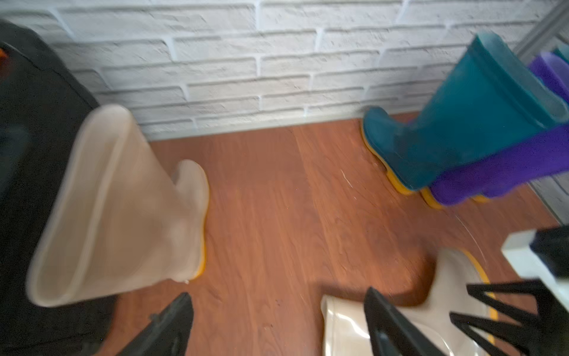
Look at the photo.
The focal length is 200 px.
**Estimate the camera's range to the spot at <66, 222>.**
0.148m

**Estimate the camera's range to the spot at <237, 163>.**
0.527m

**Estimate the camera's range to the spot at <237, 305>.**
0.379m

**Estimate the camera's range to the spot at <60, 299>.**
0.137m

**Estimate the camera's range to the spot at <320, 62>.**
0.456m

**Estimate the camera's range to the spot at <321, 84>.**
0.504m

